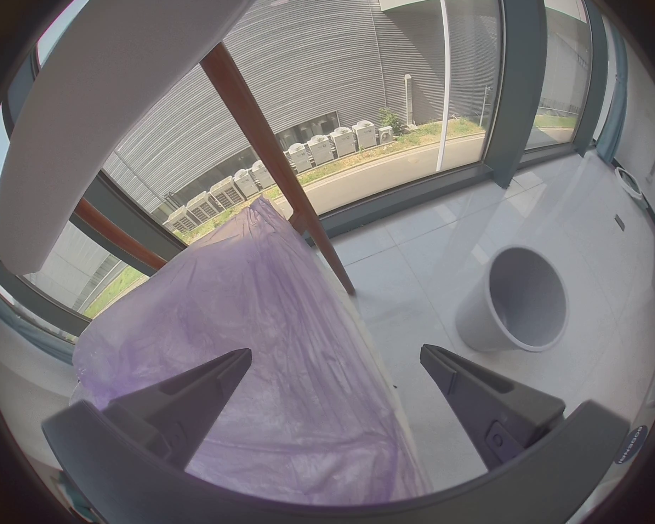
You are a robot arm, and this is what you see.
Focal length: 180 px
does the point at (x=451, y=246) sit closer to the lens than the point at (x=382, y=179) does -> yes
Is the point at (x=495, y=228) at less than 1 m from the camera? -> yes
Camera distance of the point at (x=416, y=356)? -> About 0.444 m.
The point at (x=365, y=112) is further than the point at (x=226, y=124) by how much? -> 0.071 m more distance.
